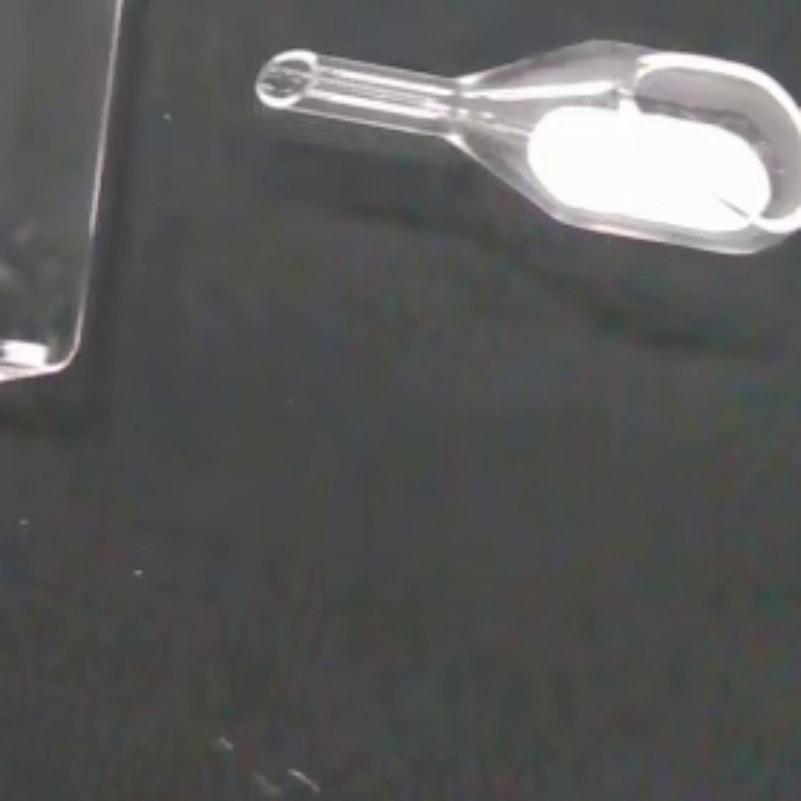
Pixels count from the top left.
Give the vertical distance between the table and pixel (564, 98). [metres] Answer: It's 0.016 metres up.
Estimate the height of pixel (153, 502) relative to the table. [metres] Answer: Its height is 0.000 metres.
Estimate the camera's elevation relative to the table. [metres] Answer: It's 0.294 metres up.
